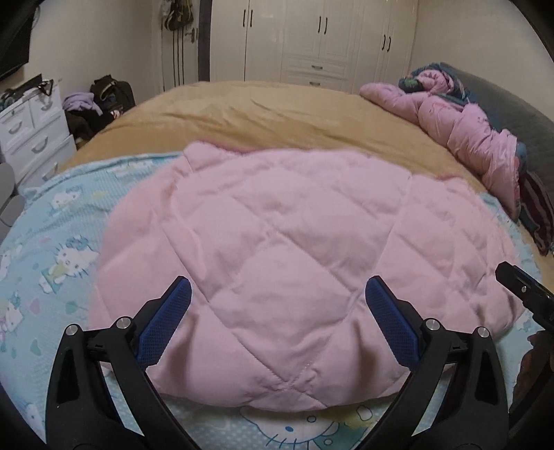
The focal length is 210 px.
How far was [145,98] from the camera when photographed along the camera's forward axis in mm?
2124

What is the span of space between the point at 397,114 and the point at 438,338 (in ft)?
4.522

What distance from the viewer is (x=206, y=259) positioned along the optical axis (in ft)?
0.459

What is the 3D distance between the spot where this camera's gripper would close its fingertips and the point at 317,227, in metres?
0.053

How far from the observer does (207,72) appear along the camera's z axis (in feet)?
6.199

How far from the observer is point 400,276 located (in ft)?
0.444

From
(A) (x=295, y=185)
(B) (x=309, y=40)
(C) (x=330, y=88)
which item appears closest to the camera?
(A) (x=295, y=185)

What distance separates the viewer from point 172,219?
165 millimetres

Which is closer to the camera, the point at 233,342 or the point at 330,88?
the point at 233,342

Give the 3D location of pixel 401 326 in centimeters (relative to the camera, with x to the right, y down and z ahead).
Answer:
(5.1, 4.4, 7.0)

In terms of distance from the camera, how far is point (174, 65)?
79.06 inches

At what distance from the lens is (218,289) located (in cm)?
12.9

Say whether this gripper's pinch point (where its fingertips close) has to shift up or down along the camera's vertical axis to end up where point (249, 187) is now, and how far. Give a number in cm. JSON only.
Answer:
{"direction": "up", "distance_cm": 6.6}

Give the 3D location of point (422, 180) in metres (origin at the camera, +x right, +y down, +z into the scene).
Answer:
(0.203, -0.055, 0.243)

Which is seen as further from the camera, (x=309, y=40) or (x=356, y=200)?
(x=309, y=40)

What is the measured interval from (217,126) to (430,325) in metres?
0.590

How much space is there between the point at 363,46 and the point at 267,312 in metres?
2.721

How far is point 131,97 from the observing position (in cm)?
137.8

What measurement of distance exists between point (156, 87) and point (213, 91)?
227.6 centimetres

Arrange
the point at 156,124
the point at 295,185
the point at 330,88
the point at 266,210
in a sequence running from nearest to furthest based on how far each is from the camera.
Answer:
1. the point at 266,210
2. the point at 295,185
3. the point at 156,124
4. the point at 330,88

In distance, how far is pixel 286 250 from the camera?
0.150 metres

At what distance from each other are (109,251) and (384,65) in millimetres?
2877

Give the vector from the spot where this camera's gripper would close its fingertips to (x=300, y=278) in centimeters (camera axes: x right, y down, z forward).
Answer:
(1.6, 0.3, 0.5)

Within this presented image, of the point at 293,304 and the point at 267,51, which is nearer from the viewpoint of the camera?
the point at 293,304

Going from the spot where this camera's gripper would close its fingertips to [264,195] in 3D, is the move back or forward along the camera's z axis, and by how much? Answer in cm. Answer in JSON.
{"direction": "forward", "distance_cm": 5.6}

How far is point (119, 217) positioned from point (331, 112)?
85.3 cm

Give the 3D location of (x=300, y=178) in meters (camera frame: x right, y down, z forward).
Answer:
(0.023, -0.042, 0.206)
